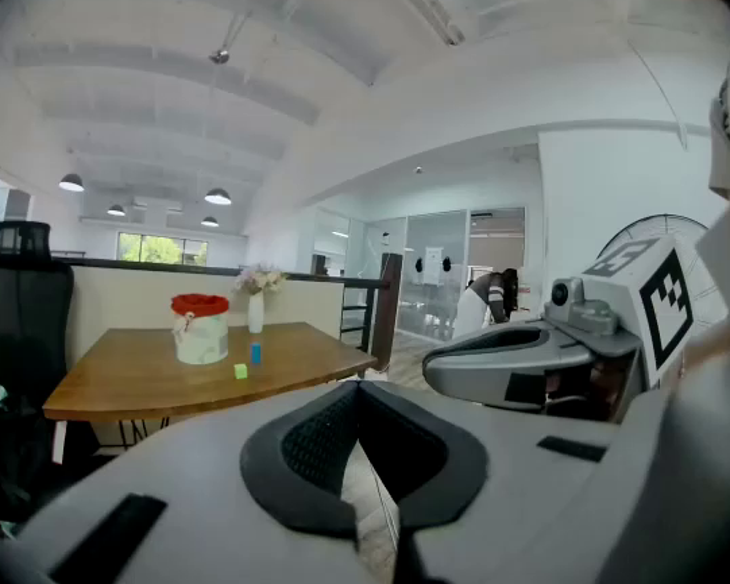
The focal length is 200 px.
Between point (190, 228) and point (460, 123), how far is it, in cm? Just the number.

681.0

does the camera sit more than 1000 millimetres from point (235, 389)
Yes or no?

No.

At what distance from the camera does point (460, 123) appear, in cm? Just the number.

124.0

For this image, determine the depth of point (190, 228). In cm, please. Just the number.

466.8

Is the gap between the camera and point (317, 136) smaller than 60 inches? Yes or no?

No.

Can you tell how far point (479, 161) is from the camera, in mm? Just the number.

2725

